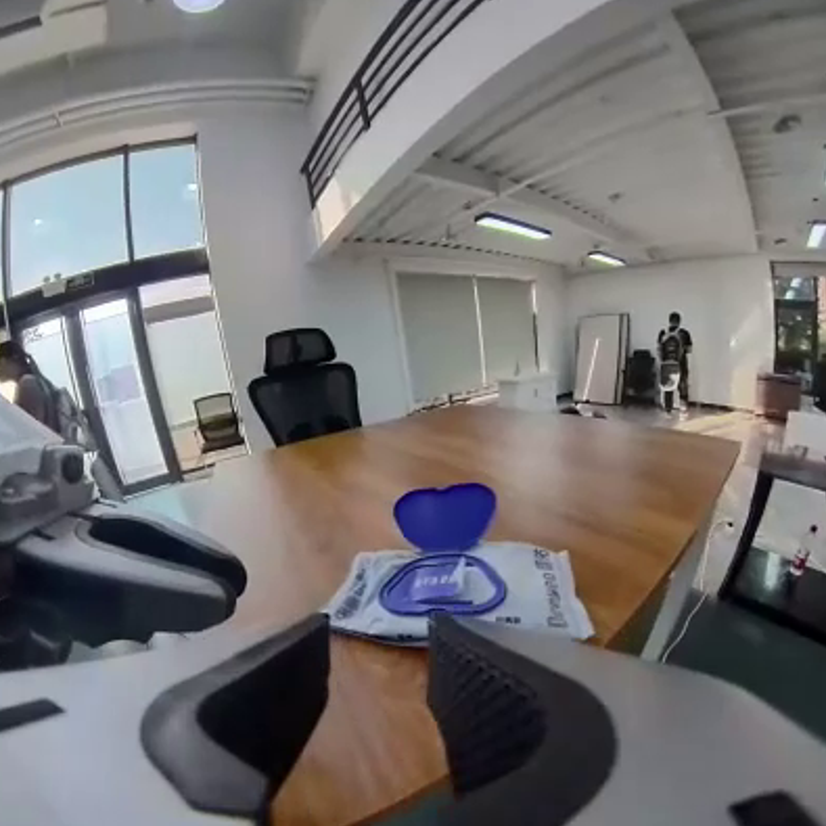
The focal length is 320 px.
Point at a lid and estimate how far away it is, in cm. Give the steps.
Pixel: (442, 521)
Opposite edges: (396, 517), (492, 517)
Apparent size = 492 − 396 = 96 px
Physical size ≈ 10.6 cm
Distance from the camera = focal length × physical size ÷ apparent size = 320 × 10.6 ÷ 96 = 35.3 cm
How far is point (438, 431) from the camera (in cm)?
92.7
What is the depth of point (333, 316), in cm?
375.0
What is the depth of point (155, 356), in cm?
329.5
